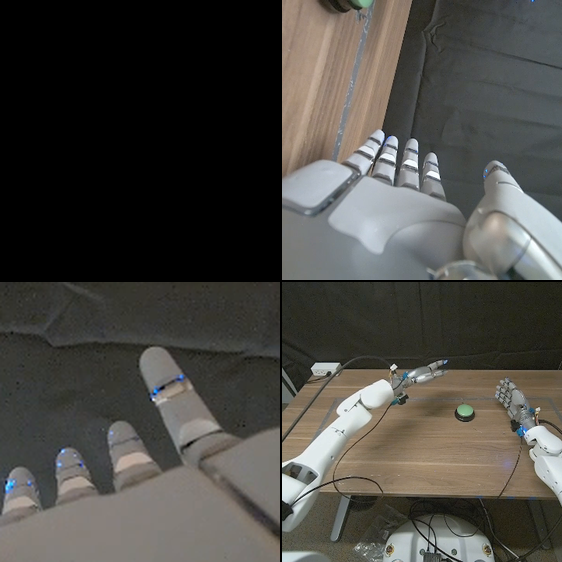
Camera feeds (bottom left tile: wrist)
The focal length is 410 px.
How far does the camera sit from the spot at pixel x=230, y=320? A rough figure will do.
Its depth is about 48cm.
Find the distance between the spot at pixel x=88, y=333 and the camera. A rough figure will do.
I'd estimate 57cm.
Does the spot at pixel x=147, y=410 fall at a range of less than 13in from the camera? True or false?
False
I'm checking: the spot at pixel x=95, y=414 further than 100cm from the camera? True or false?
False
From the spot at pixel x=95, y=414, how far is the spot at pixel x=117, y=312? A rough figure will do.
Approximately 13cm.
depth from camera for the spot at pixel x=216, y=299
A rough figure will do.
49cm.
